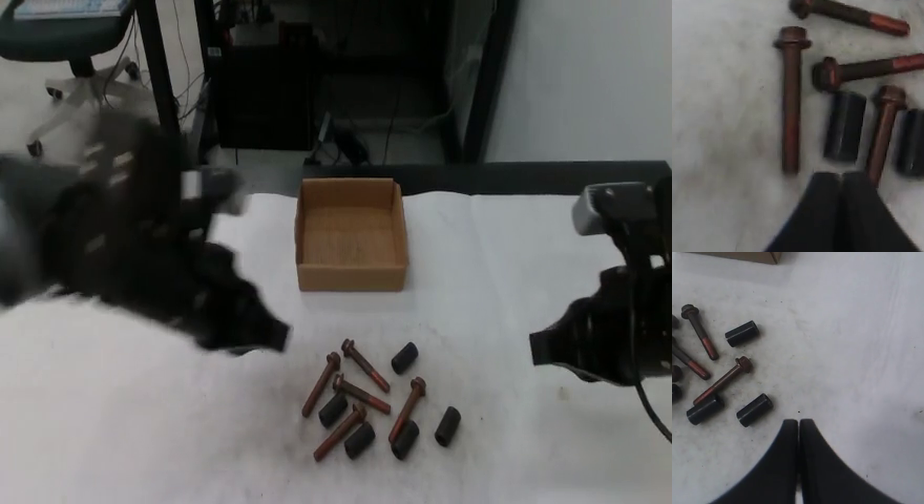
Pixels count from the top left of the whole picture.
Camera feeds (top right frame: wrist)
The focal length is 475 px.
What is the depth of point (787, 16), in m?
0.250
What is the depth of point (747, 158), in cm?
22.4
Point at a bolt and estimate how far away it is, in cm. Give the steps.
Location: (882, 135)
Endpoints: (881, 176), (892, 85)
Apparent size = √((892 - 881)² + (176 - 85)²) = 92 px
Actual size ≈ 4.7 cm
Distance = focal length × actual size / apparent size = 475 × 4.7 / 92 = 24.3 cm
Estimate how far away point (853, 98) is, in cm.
23.6
